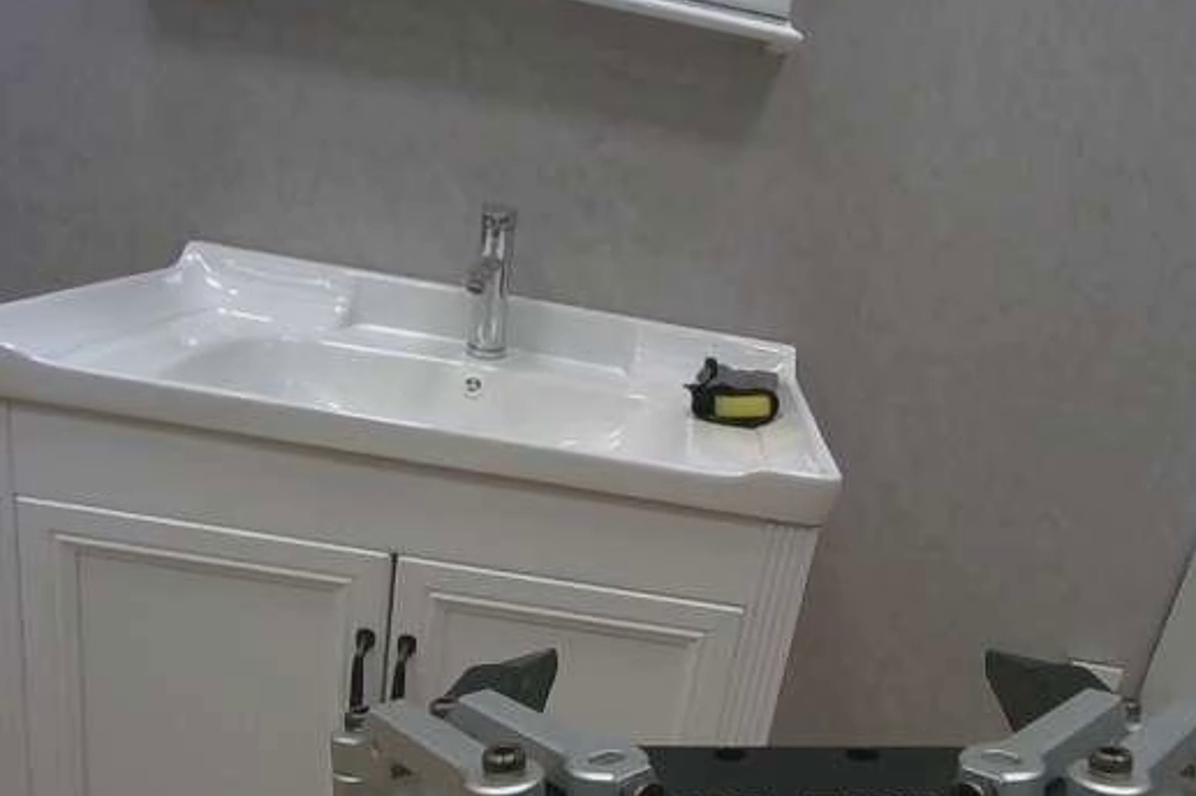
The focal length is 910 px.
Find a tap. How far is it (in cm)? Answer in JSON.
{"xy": [486, 281], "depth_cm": 109.0}
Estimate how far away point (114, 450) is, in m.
0.790
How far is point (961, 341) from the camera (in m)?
1.281
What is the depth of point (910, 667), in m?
1.441
